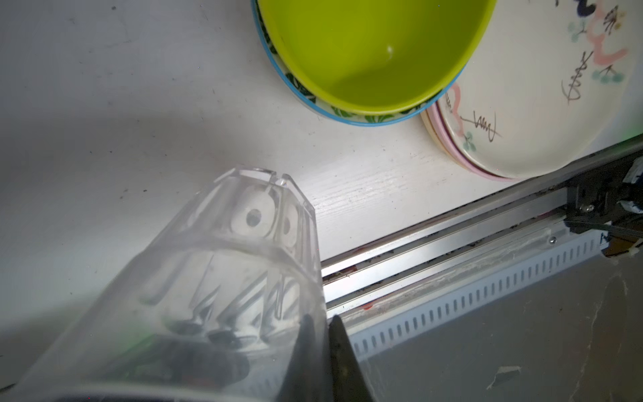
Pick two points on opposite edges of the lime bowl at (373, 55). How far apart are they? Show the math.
True size ≈ 9.3 cm
Edges: (280, 57), (469, 57)
Size in pixels = 469 − 280 = 189 px
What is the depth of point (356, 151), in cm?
21.3
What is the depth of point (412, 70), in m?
0.129
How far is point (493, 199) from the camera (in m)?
0.261
